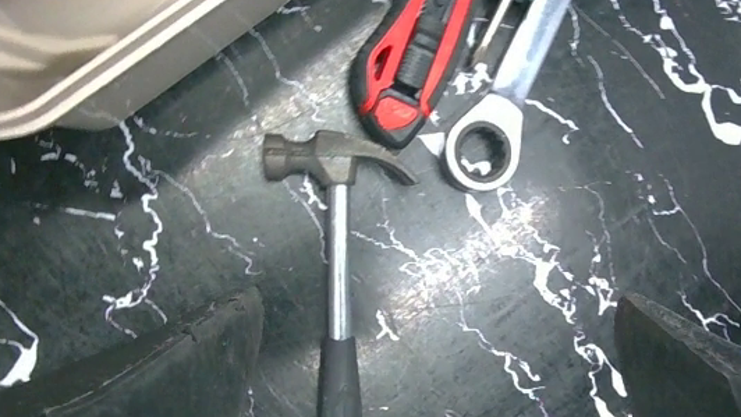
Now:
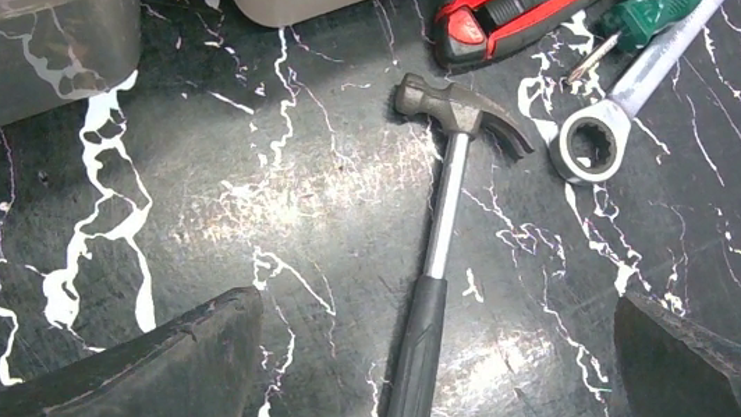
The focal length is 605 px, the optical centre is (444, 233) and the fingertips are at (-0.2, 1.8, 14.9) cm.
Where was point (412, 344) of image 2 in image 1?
[330, 407]
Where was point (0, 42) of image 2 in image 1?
out of view
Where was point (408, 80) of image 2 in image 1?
[267, 145]
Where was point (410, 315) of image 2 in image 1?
[324, 380]
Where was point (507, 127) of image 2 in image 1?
[386, 163]
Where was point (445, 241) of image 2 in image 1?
[345, 301]
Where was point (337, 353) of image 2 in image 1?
out of view
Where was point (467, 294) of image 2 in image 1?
[381, 337]
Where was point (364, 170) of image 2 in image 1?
[246, 244]
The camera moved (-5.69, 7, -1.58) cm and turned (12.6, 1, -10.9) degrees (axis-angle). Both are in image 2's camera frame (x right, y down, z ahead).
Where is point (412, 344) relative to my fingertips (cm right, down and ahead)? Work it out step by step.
Same point in image 1: (330, 407)
Lens distortion: small
With the camera's turn undone = (330, 407) rotated by (-12.6, -1, 10.9) degrees = (261, 534)
Shift in y = 534 − 344 = 190 px
Pixels from centre = 534 − 233 = 301 px
Depth = (focal length × move down − pixels from centre × move ahead) ÷ shift = (605 × 7 − 301 × (-1.58)) ÷ 190 = (4235 − (-475.58)) ÷ 190 = 4710.58 ÷ 190 = 24.8 cm
Right of the camera = (x − centre x) × depth ÷ focal length = (412 − 444) × 24.8 ÷ 605 = -1.3 cm
Down from the camera = (y − centre y) × depth ÷ focal length = (344 − 233) × 24.8 ÷ 605 = 4.6 cm
Offset = (right, down, depth) − fingertips = (-1.3, 4.6, 24.8) − (-0.2, 1.8, 14.9) = (-1.1, 2.8, 9.9) cm
Between the fingers? no
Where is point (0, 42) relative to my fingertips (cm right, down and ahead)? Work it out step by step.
Same point in image 1: out of view, so can't triangulate
Depth ≈ 14.5 cm
Right of the camera ≈ -10.8 cm
Down from the camera ≈ -4.6 cm
Offset = (right, down, depth) − fingertips = (-10.8, -4.6, 14.5) − (-0.2, 1.8, 14.9) = (-10.6, -6.4, -0.4) cm
Between the fingers? no
